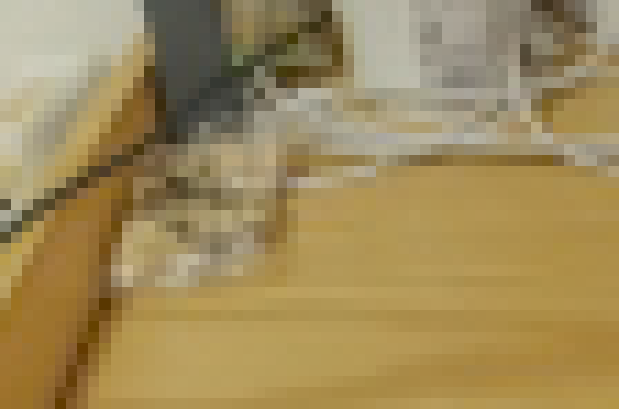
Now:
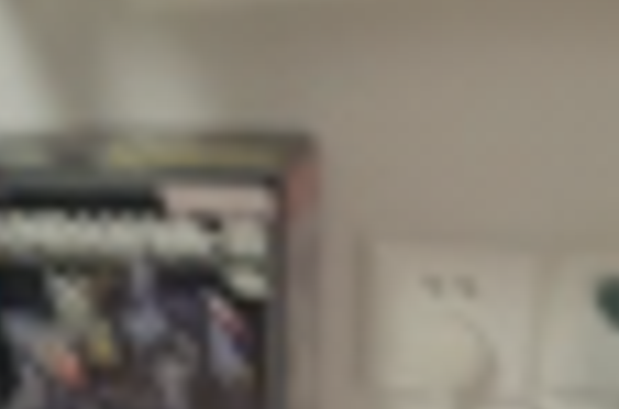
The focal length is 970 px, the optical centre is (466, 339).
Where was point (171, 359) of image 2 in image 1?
out of view
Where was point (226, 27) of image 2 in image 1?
out of view
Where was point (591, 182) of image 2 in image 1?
out of view
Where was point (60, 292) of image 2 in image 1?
out of view
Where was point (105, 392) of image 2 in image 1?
out of view
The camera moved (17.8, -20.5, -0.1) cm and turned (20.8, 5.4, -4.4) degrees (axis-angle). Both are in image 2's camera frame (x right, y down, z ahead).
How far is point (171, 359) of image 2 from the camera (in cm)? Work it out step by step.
Match in image 1: out of view, so can't triangulate
Depth by eye ≈ 44.7 cm
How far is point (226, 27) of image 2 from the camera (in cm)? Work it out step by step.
Match in image 1: out of view, so can't triangulate
Depth by eye ≈ 46.3 cm
